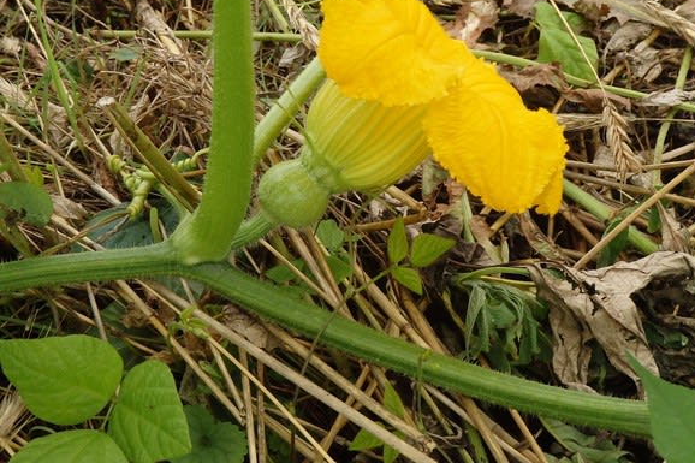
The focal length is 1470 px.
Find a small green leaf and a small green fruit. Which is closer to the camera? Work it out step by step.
Small green leaf: at (564, 42), depth ~ 82.6 cm
Small green fruit: at (291, 195), depth ~ 59.9 cm
Depths: 59.9 < 82.6
Answer: small green fruit
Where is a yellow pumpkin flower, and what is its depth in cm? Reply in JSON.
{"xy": [411, 99], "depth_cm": 54.0}
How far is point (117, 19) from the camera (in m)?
0.847
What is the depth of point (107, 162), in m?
0.708
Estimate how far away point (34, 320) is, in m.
0.666
